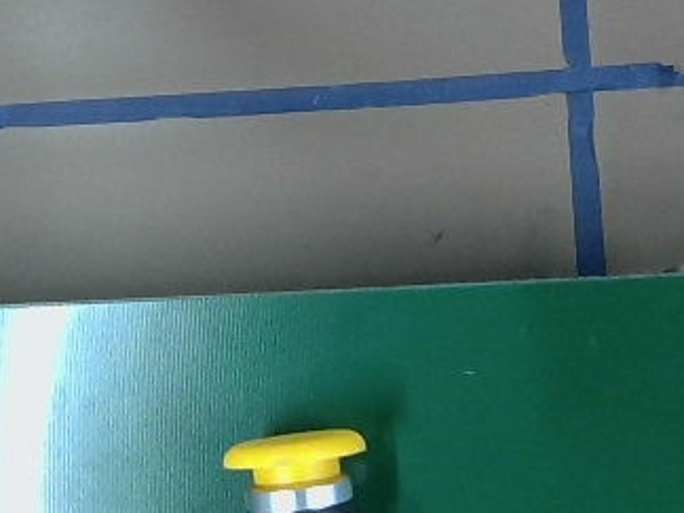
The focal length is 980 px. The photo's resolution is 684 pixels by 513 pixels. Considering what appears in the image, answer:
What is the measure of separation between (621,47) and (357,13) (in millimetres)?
102

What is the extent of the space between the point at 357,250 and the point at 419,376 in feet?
0.29

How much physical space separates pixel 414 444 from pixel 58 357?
111 millimetres

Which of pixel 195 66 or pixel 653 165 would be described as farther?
pixel 195 66

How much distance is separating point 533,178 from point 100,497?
0.616ft

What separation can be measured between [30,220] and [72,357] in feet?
0.34

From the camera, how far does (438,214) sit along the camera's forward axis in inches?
14.42

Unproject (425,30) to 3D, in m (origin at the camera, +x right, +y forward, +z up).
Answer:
(0.032, 0.377, 0.088)

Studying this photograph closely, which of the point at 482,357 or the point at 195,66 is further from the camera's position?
the point at 195,66

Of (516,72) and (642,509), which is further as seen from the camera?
(516,72)

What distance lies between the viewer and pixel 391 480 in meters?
0.28

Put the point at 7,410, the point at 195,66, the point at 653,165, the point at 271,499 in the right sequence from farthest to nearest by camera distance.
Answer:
the point at 195,66
the point at 653,165
the point at 7,410
the point at 271,499

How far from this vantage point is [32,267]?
381 millimetres

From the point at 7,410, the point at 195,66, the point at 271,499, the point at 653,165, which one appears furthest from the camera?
the point at 195,66

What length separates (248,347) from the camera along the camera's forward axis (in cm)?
29.5

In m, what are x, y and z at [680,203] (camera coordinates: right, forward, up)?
(0.124, 0.357, 0.019)

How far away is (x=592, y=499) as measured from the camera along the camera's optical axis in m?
0.28

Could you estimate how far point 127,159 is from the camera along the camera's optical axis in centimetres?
38.3

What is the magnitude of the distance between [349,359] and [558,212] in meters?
0.12

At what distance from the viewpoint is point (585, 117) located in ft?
1.20

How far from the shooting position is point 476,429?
11.19 inches

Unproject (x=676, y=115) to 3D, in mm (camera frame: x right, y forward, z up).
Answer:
(124, 362, 53)

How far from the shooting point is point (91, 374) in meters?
0.30
